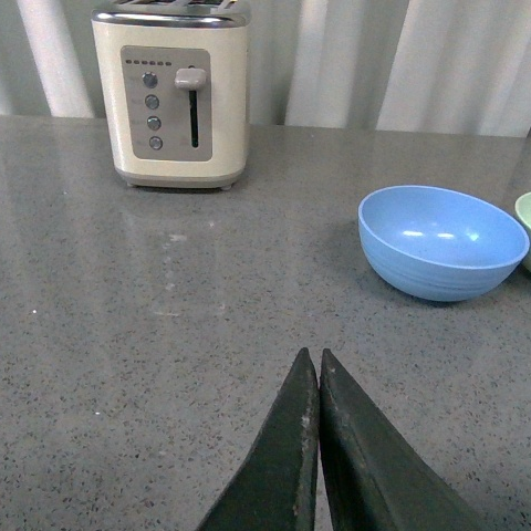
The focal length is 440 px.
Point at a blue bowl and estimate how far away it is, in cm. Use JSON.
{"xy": [444, 240], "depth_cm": 40.9}
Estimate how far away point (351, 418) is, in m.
0.07
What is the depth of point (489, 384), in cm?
29.0
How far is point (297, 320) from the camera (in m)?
0.33
